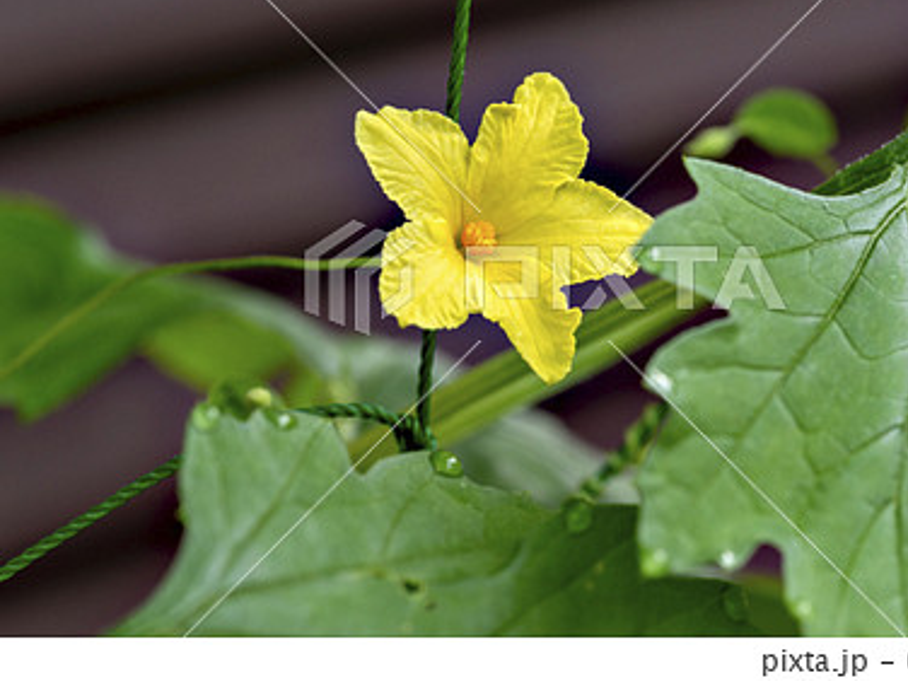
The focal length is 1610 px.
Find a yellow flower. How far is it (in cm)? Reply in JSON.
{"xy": [498, 220], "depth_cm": 21.2}
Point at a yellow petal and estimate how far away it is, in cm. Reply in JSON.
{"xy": [525, 150], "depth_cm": 20.5}
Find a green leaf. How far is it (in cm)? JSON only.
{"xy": [397, 551], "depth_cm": 18.9}
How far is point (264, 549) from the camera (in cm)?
18.5
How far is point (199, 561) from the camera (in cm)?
18.3
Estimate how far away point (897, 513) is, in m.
0.186
